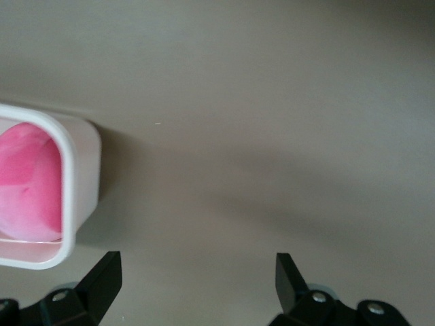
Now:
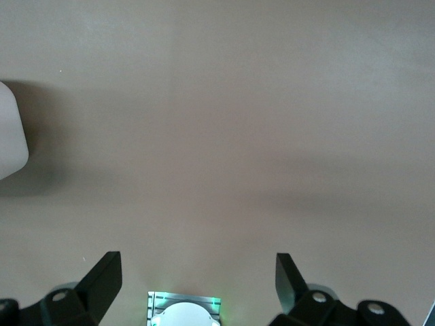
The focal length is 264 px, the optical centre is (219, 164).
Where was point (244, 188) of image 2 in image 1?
[323, 278]
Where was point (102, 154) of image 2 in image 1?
[179, 216]
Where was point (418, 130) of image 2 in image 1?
out of view
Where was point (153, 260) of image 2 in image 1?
out of view
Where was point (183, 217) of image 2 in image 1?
[248, 296]
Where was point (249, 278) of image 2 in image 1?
out of view
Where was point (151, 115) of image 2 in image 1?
[246, 187]
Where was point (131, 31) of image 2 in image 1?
[251, 97]
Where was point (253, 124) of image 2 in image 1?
[353, 217]
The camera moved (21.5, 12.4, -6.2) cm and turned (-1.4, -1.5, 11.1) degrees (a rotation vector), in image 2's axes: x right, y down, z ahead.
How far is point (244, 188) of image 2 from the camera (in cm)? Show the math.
Match in image 1: (323, 278)
Lens distortion: small
With the camera's turn undone = (323, 278) rotated by (1.4, 1.5, -11.1) degrees = (350, 249)
Disparity in x = 350 - 244 = 106 px
Pixels from centre = 350 - 219 = 131 px
Depth = (focal length * move right - pixels from centre * move ahead) / disparity = (264 * 21.5 - 131 * (-6.2)) / 106 = (5676 - (-812.2)) / 106 = 6488.2 / 106 = 61.2 cm
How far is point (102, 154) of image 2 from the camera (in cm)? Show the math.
Match in image 1: (179, 216)
Lens distortion: small
With the camera's turn undone = (179, 216) rotated by (1.4, 1.5, -11.1) degrees = (196, 215)
Disparity in x = 196 - 102 = 94 px
Pixels from centre = 196 - 219 = -23 px
Depth = (focal length * move right - pixels from centre * move ahead) / disparity = (264 * 21.5 - (-23) * (-6.2)) / 94 = (5676 - 142.6) / 94 = 5533.4 / 94 = 58.9 cm
